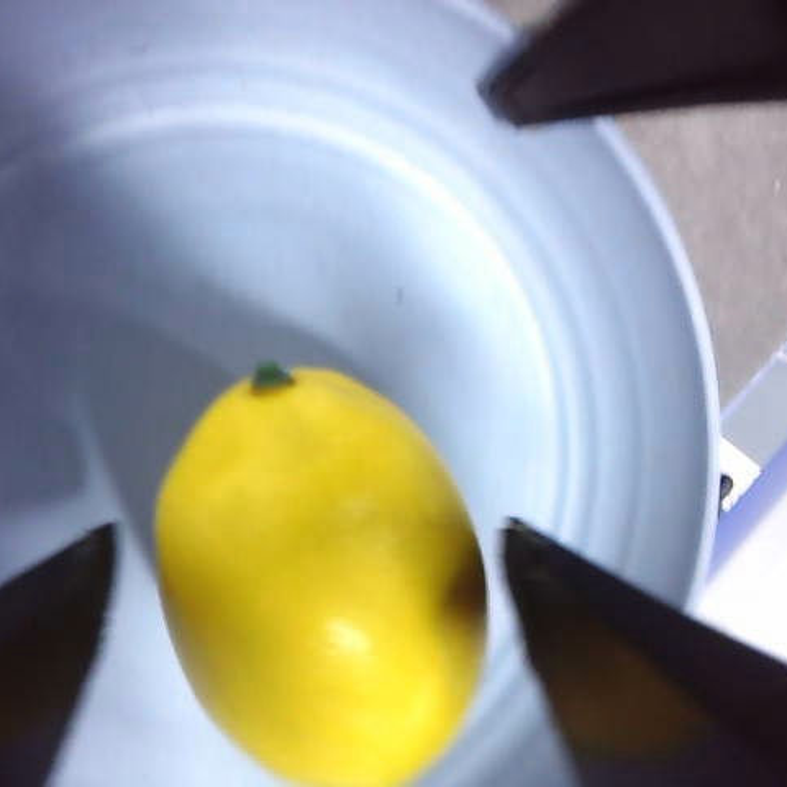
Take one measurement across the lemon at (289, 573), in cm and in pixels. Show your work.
Actual size ≈ 5.7 cm
Opposite edges: (158, 573), (484, 573)
Apparent size = 484 - 158 = 326 px
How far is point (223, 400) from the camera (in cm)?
14.1
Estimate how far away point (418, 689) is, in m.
0.11
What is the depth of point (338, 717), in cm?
11.2
